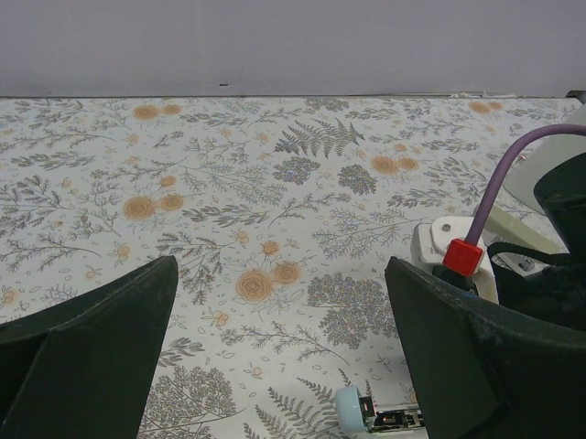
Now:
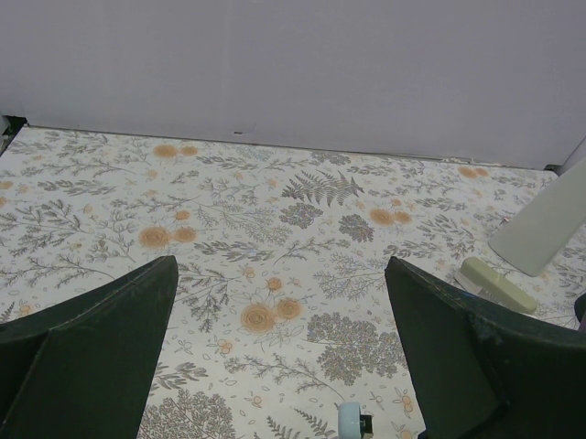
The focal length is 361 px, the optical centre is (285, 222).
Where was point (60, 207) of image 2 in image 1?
[37, 183]
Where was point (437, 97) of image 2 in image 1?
[443, 23]
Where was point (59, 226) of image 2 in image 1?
[38, 204]
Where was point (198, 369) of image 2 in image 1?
[193, 343]
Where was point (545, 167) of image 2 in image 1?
[567, 94]
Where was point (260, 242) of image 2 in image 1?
[253, 204]
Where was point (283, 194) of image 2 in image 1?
[276, 148]
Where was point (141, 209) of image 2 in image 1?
[123, 179]
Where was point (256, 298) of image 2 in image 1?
[252, 264]
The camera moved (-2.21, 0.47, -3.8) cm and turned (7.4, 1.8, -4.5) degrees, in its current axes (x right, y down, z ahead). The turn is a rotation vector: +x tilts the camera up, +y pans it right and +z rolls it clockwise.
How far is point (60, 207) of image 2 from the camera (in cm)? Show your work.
Match in image 1: (37, 183)
Lens distortion: small
Without the rotation = (37, 183) rotated by (-7.4, -1.8, 4.5) degrees = (24, 209)
Parallax in x = 24 - 60 = -36 px
Pixels from centre = 24 - 285 = -261 px
Depth = (focal length · move right - pixels from centre · move ahead) / parallax = (361 · (-2.21) - (-261) · (-3.8)) / (-36) = (-797.81 - 991.8) / (-36) = -1789.61 / (-36) = 49.7 cm
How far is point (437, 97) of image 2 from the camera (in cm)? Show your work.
Match in image 1: (443, 23)
Lens distortion: small
Without the rotation = (443, 23) rotated by (-7.4, -1.8, 4.5) degrees = (433, 93)
Parallax in x = 433 - 437 = -4 px, too small to triangulate
Depth ≈ 69.9 cm
